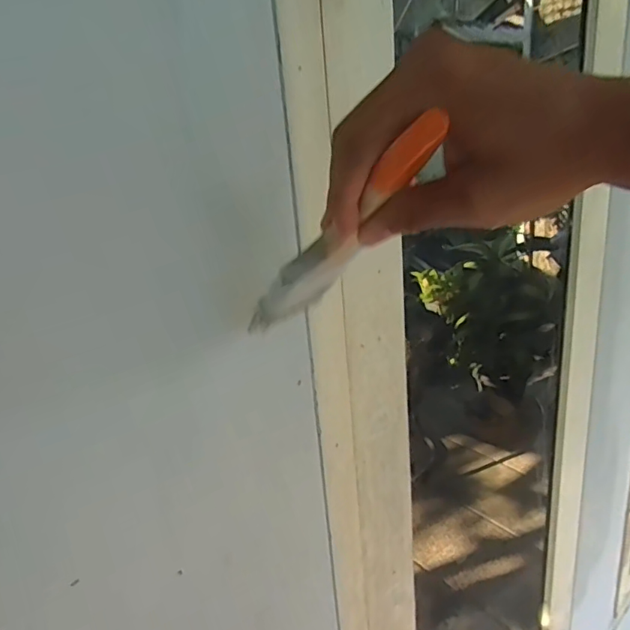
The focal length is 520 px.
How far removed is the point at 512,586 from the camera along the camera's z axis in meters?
2.087

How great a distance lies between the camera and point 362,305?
0.472 m

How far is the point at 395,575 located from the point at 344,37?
549mm

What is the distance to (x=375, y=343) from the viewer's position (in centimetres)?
49.3

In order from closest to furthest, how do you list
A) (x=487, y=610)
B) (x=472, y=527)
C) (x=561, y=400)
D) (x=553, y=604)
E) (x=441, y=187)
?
1. (x=441, y=187)
2. (x=561, y=400)
3. (x=553, y=604)
4. (x=487, y=610)
5. (x=472, y=527)

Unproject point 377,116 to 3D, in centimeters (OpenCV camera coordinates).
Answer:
(2.7, -8.5, 22.5)

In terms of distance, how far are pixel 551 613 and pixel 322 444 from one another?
0.801 m

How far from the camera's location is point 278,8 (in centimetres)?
35.8

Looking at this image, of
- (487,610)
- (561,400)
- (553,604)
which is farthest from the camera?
(487,610)

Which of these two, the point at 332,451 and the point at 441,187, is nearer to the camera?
the point at 441,187

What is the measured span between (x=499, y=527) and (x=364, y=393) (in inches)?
88.73

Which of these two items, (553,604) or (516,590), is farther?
(516,590)

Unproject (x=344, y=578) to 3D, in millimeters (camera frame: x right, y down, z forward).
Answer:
(30, 270, 537)

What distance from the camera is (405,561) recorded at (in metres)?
0.604

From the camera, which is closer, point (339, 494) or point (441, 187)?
point (441, 187)

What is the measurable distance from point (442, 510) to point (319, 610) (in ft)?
7.424

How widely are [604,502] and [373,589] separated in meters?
0.918

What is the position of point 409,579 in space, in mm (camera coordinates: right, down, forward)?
(112, 311, 615)

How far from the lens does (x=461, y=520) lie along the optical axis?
8.177ft

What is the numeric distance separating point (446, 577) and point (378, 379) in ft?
6.644

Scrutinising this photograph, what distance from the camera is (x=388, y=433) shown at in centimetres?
53.5

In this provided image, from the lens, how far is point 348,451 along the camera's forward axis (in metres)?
0.501

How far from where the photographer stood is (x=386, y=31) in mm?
424
